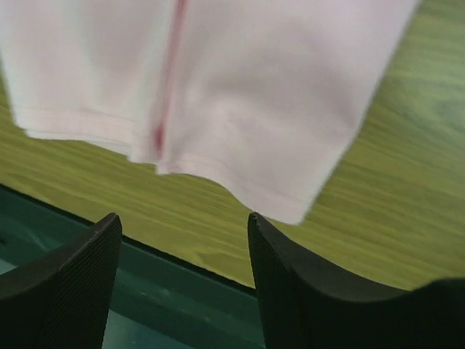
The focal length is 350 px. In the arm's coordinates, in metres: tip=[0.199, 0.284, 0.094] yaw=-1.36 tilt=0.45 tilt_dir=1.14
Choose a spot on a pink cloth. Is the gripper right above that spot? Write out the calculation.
Pink cloth: at (232, 72)
Spot straight below the gripper: (233, 138)
Offset right in the image ~ -0.002 m
Offset up in the image ~ 0.038 m
Image right, in the arm's axes = (cos(yaw), sin(yaw)) = (cos(-1.36), sin(-1.36)) = (0.209, -0.978)
Image up, in the arm's axes = (-sin(yaw), cos(yaw)) = (0.978, 0.209)
Move = offset right * image right + offset up * image up = -0.002 * (0.209, -0.978) + 0.038 * (0.978, 0.209) = (0.037, 0.010) m
Goal = tip + move = (0.199, 0.284) + (0.037, 0.010) = (0.236, 0.294) m
Distance to move = sqrt(0.037**2 + 0.010**2) = 0.038 m
Lined up (within 0.02 m)? 0.038 >= 0.02, so no
